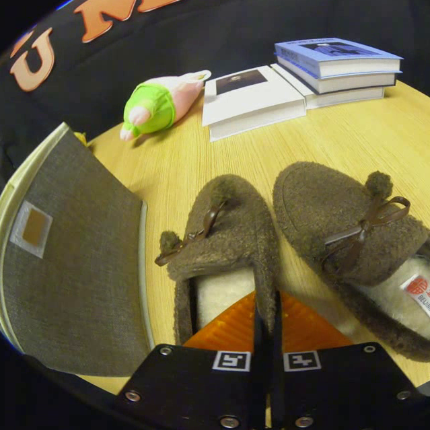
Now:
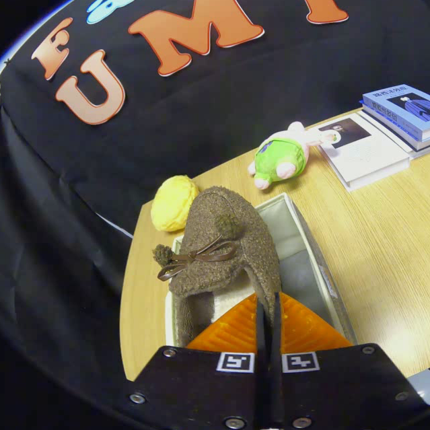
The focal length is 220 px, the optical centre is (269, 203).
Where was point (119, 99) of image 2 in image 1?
[49, 66]
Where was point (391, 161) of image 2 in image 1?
[272, 104]
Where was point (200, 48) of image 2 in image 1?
[122, 15]
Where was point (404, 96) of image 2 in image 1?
[325, 43]
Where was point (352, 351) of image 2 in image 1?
on the gripper
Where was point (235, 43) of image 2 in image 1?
[155, 7]
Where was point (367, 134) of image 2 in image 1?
[263, 80]
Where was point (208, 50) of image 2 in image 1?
[128, 15]
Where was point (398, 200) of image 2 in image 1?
[269, 152]
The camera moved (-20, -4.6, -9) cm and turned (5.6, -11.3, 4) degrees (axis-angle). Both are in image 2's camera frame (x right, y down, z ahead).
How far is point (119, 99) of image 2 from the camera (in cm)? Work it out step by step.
Match in image 1: (49, 66)
Lens distortion: too large to triangulate
Depth ≈ 54.6 cm
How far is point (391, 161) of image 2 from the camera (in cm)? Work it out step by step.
Match in image 1: (272, 104)
Lens distortion: too large to triangulate
Depth ≈ 40.6 cm
